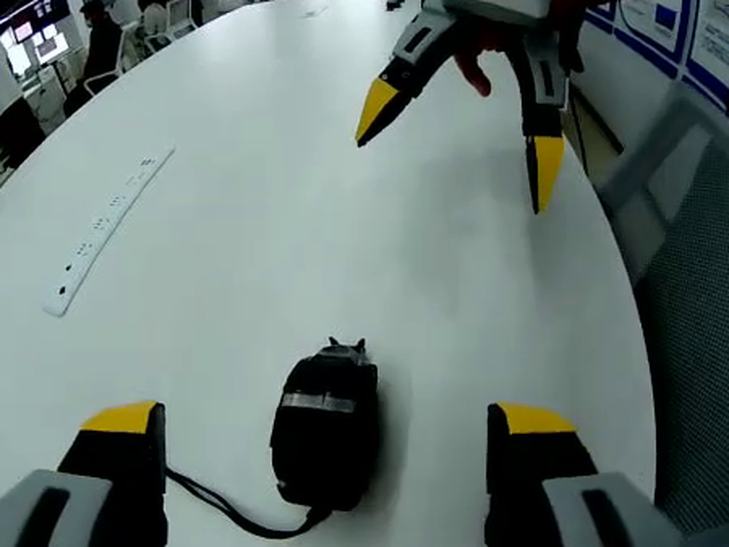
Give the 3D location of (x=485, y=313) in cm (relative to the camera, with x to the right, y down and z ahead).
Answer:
(9.5, 3.2, 25.6)

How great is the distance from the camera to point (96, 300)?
0.27 metres

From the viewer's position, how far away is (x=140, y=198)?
1.199 ft

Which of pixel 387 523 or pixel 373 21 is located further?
pixel 373 21

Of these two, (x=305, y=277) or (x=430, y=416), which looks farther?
(x=305, y=277)

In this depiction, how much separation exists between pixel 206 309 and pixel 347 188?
0.19 metres

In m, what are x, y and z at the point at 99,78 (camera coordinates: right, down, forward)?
(-2.131, -1.562, 1.792)

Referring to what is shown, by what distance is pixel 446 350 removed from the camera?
9.47 inches

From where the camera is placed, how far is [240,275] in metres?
0.29

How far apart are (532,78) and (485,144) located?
0.23 m

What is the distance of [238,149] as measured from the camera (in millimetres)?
410

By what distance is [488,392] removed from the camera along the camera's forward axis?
219 millimetres

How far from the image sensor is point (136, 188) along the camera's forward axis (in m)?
0.38

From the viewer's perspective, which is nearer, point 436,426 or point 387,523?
point 387,523

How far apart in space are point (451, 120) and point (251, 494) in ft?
1.57

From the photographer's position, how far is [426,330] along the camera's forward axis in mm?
250

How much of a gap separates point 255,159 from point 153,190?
0.14m

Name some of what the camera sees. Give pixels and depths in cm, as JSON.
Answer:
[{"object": "tape measure", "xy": [324, 426], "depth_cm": 13.5}]
